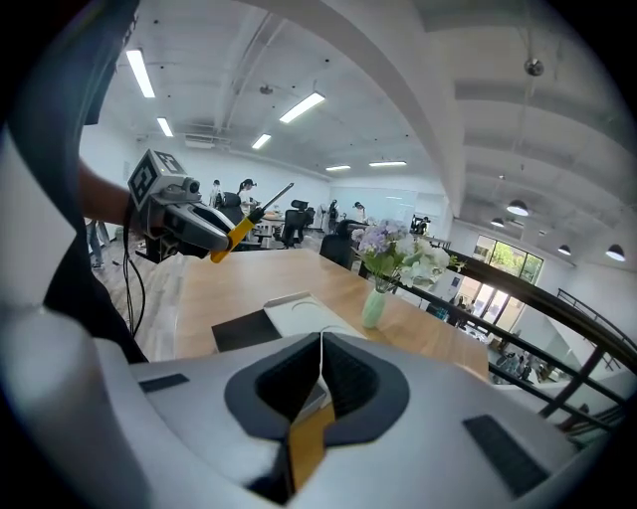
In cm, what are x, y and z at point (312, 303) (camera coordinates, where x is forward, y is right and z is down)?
(39.3, -2.4, 12.3)

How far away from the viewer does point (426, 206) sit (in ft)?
12.505

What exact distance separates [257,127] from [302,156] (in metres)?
1.984

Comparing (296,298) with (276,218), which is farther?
(276,218)

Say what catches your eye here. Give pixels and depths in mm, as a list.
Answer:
- container [299, 308]: 365 mm
- screwdriver [239, 233]: 188 mm

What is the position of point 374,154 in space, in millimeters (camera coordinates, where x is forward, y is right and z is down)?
(4205, 1762, -3396)

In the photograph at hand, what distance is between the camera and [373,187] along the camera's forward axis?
15.696ft

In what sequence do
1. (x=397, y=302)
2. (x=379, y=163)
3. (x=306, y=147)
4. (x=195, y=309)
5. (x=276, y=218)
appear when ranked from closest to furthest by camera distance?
(x=195, y=309) → (x=397, y=302) → (x=276, y=218) → (x=379, y=163) → (x=306, y=147)

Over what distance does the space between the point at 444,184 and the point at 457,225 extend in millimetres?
2894

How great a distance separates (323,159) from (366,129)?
246.6 cm

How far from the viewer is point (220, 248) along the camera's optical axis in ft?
0.594

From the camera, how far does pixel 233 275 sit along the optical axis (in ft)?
1.927

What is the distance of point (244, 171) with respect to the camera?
4.259 m

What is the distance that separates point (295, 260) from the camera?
89.1cm

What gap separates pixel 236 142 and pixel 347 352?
586.2 centimetres

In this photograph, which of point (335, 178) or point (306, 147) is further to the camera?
point (335, 178)

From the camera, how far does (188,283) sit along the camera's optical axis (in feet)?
1.485

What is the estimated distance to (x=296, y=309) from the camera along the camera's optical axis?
362 millimetres
